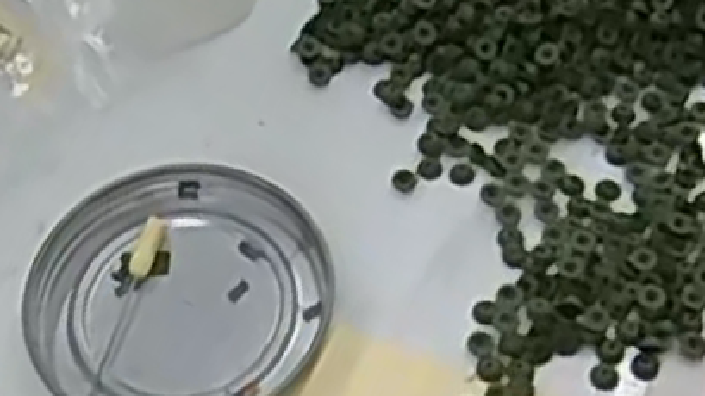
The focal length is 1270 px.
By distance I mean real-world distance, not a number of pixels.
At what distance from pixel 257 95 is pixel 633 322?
129 millimetres

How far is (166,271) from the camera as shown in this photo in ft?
1.150

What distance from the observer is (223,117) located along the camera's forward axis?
14.85 inches

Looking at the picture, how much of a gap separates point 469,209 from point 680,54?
8.2 centimetres

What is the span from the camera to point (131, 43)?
385 millimetres

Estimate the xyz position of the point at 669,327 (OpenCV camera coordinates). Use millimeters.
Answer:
(82, 33, 332)

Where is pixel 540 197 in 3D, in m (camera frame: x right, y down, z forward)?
(0.053, 0.000, 0.357)

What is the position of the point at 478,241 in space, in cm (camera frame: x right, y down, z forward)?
(3.4, 1.2, 35.1)

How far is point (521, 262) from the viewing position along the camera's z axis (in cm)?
34.6

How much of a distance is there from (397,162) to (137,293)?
82mm

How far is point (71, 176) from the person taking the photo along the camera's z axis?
36.7cm

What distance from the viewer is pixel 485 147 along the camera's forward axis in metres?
0.370

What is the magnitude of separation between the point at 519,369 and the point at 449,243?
0.137 feet

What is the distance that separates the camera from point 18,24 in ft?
1.283

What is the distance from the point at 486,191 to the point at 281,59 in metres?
0.078

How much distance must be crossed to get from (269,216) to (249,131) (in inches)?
1.28

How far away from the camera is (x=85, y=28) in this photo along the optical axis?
389 millimetres

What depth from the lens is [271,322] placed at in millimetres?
340
